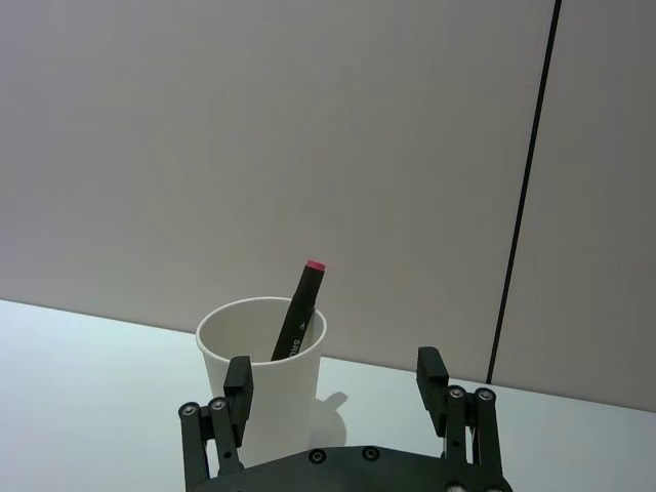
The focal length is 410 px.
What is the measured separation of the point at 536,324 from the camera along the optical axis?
35.8 cm

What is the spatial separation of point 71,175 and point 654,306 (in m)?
0.58

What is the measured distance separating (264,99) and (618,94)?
275 millimetres

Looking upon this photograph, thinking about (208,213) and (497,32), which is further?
(208,213)

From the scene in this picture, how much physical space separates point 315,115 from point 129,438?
0.32 m

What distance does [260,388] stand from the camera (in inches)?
9.57

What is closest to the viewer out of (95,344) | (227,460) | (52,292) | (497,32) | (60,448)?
(227,460)

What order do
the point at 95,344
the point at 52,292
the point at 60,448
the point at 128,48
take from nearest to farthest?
the point at 60,448
the point at 128,48
the point at 95,344
the point at 52,292

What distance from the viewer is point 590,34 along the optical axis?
0.920 feet

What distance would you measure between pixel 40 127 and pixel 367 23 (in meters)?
0.36

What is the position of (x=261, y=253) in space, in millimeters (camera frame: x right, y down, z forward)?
(-65, 7, 414)

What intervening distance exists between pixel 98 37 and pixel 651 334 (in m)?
0.56

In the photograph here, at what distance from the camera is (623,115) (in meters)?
0.29

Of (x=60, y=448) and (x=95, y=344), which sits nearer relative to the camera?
(x=60, y=448)

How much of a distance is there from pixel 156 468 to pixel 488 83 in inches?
15.62

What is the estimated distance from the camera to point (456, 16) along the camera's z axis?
0.30 m

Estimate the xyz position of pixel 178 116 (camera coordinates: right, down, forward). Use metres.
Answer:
(-0.141, -0.126, 0.387)

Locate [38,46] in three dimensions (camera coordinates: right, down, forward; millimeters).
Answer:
(-288, -200, 401)

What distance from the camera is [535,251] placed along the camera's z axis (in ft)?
1.11

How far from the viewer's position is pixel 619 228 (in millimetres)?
315

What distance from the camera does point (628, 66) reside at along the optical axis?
0.28 m

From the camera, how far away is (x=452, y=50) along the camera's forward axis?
0.31 meters

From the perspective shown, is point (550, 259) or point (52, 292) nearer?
point (550, 259)
